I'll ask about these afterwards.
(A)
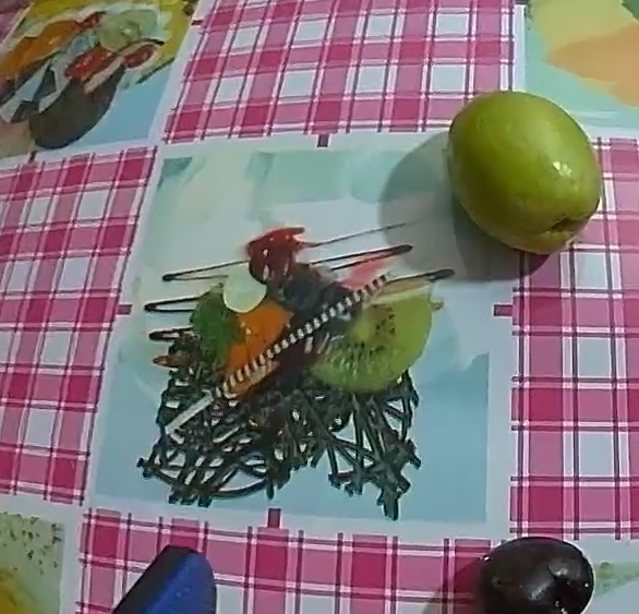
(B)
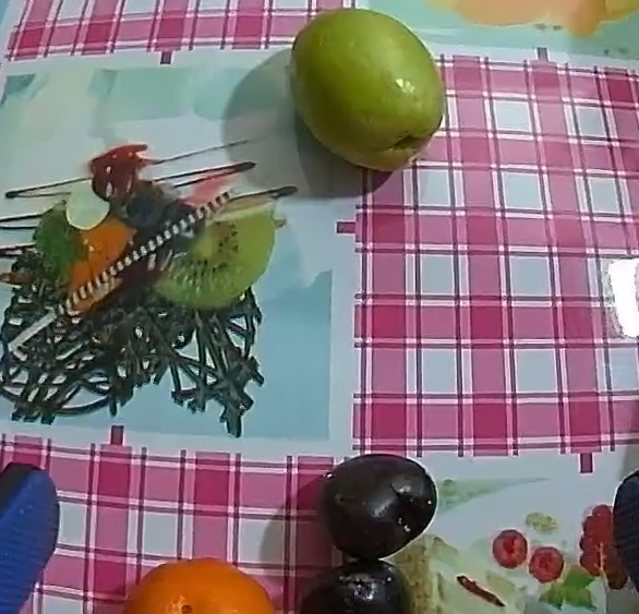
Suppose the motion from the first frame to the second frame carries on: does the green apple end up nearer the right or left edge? Left
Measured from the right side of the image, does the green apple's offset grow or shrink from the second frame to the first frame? Shrink
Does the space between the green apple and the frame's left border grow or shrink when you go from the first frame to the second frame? Shrink
